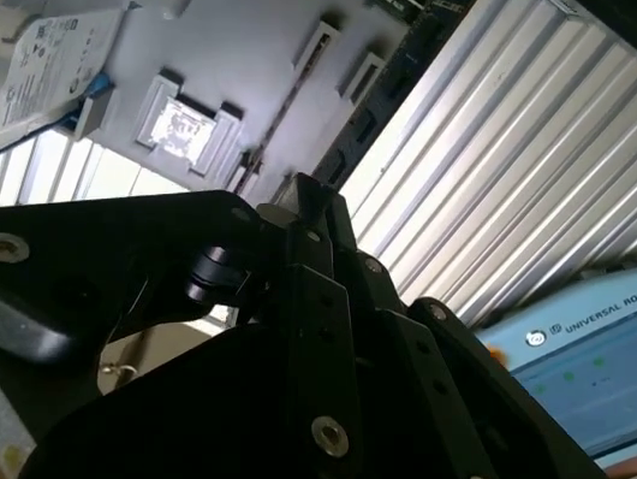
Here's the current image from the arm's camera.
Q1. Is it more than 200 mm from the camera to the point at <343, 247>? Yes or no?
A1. no

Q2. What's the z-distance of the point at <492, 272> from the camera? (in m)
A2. 0.415 m

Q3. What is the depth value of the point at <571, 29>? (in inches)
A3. 12.5 in

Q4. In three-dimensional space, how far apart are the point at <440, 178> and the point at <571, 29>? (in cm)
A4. 13.0 cm

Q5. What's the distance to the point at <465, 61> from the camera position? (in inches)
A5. 12.8 in

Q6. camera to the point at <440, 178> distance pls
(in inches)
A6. 14.5 in

